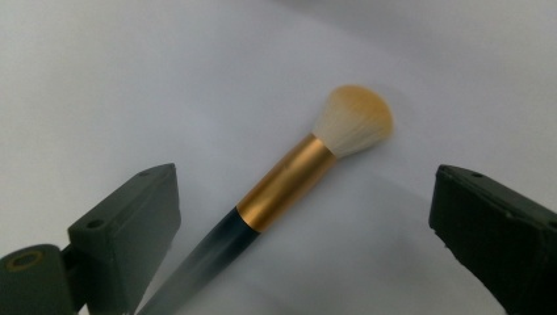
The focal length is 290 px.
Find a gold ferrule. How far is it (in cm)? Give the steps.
Position in the image: (298, 171)
Endpoints: (246, 223), (324, 146)
Apparent size = √((324 - 246)² + (223 - 146)²) = 110 px
True size ≈ 4.6 cm
Distance from the camera = focal length · true size / apparent size = 290 · 4.6 / 110 = 12.1 cm
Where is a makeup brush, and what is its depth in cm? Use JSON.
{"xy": [355, 121], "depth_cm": 11.2}
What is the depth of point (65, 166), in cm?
15.6
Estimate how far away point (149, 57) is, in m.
0.153
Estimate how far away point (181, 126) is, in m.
0.148
